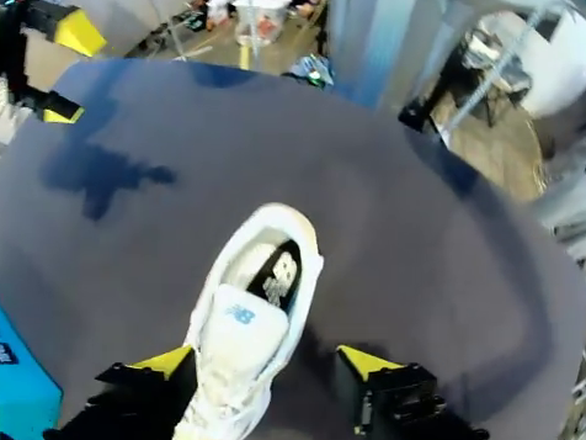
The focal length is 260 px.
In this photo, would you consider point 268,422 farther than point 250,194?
No

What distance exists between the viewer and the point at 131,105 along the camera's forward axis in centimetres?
40.1

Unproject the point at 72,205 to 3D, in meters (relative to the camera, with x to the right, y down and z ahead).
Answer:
(-0.367, -0.038, 0.322)

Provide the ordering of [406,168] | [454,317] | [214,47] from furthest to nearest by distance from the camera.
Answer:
[214,47] → [406,168] → [454,317]

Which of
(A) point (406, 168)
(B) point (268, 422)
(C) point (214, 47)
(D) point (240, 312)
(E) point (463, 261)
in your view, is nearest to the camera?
(D) point (240, 312)

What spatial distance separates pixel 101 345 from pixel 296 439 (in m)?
0.283

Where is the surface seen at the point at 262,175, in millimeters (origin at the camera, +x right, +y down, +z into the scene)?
(-40, -60, 348)

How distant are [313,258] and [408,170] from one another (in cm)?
24.5

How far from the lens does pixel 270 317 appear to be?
18.8 cm

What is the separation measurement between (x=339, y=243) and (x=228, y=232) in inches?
5.43

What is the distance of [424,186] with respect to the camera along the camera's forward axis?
0.358m

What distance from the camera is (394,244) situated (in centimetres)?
32.2

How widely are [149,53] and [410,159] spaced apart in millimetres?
2336

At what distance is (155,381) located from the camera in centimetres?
6.2

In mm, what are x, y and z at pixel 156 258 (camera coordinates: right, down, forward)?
(-174, 46, 299)

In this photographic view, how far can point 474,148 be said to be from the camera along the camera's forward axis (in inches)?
56.97

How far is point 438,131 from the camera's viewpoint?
3.136 feet

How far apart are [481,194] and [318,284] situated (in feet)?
1.092

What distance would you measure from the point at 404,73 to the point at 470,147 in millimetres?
1270

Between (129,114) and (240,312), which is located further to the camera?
(129,114)

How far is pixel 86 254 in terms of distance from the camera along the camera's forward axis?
0.294 m

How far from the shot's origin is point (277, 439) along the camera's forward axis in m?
0.225

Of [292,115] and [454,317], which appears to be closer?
[454,317]
